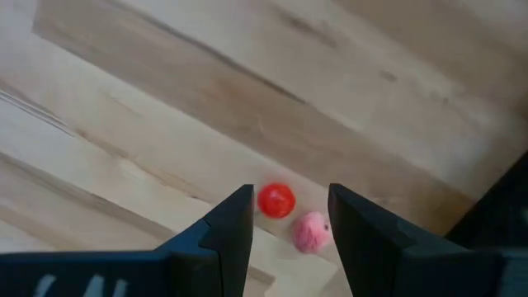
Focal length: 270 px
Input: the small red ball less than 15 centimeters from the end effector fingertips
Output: yes
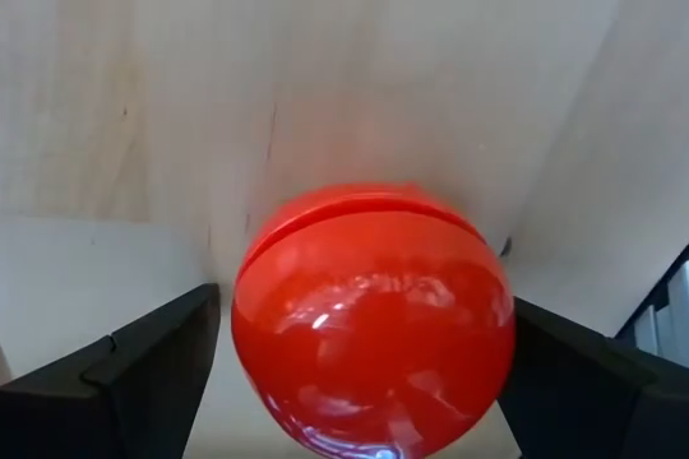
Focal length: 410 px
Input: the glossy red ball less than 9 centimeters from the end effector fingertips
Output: yes
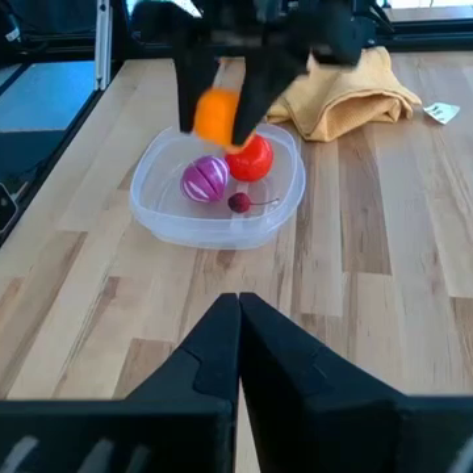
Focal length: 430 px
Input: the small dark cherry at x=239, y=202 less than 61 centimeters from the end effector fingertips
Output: yes
